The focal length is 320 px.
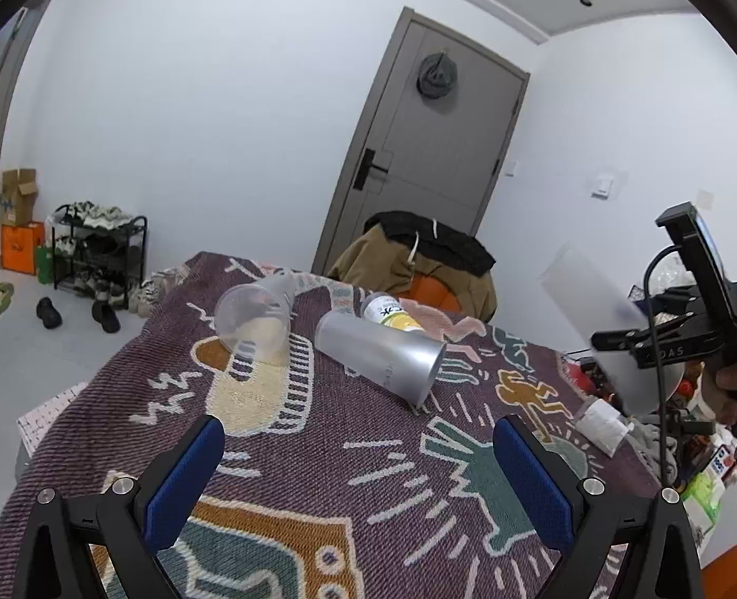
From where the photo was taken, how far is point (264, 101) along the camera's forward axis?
1.393 m

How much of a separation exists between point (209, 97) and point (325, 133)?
67.6cm

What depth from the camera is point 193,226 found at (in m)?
1.583

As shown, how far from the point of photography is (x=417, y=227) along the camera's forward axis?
1175mm

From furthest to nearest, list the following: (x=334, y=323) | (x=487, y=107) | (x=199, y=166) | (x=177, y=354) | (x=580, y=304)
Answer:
(x=487, y=107) → (x=199, y=166) → (x=334, y=323) → (x=177, y=354) → (x=580, y=304)

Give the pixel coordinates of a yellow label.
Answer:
[393,320]

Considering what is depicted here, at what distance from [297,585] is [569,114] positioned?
1886 millimetres

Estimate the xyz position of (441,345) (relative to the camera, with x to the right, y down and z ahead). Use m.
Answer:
(0.081, 0.050, 0.347)

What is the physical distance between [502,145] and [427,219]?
1.003 m

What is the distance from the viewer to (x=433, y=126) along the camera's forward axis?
1.606 metres

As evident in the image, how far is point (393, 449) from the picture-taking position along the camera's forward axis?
0.291 metres

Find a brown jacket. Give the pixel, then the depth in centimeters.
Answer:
(421, 262), 117.7 centimeters

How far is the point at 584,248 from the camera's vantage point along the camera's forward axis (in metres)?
1.082

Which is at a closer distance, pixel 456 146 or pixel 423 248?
pixel 423 248

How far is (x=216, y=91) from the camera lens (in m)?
1.307

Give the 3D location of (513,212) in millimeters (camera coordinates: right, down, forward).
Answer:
(784, -478, 1585)

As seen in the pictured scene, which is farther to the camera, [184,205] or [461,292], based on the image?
[184,205]

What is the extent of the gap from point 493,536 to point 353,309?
402 millimetres

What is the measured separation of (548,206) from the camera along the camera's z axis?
1329mm

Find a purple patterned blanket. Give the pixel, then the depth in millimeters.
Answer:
(301, 472), 232 millimeters
